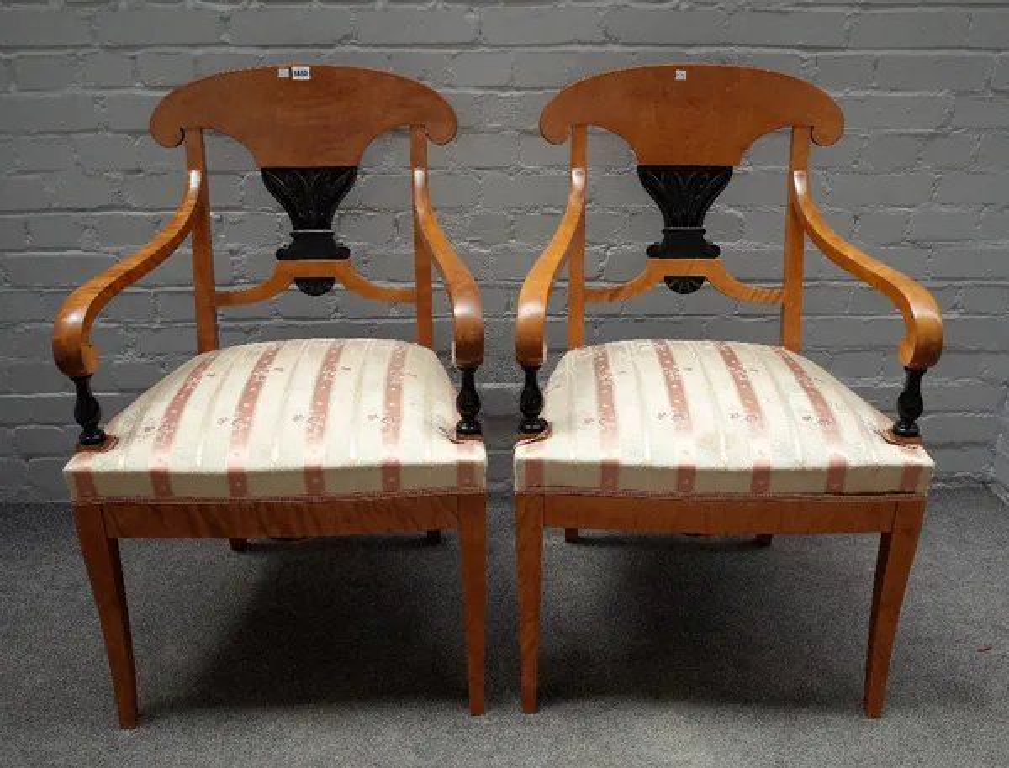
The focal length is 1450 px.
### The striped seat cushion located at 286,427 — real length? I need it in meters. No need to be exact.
0.5 m

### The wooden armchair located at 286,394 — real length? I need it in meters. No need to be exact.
0.9 m

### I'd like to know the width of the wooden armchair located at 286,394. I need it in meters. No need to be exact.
0.6 m

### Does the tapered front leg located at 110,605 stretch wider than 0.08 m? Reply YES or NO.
NO

